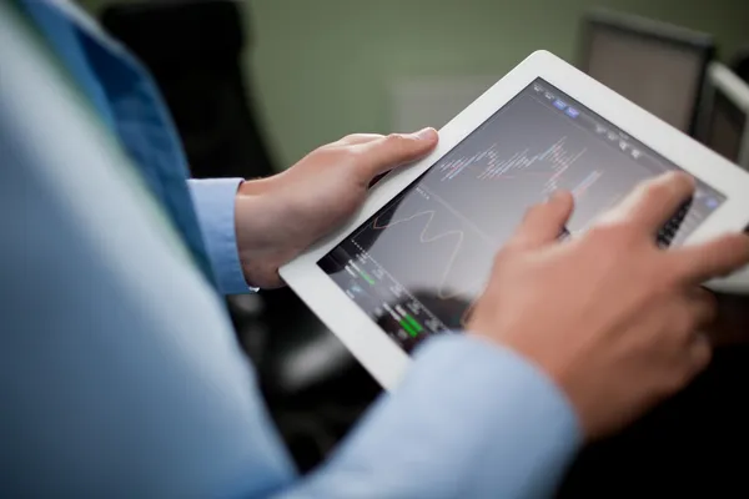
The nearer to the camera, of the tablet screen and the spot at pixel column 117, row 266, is the spot at pixel column 117, row 266.
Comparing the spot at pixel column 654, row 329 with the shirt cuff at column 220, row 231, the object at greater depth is the shirt cuff at column 220, row 231.
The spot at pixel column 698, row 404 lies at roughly 95.4 cm from the camera.
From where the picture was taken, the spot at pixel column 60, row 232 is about 44.7 cm away.
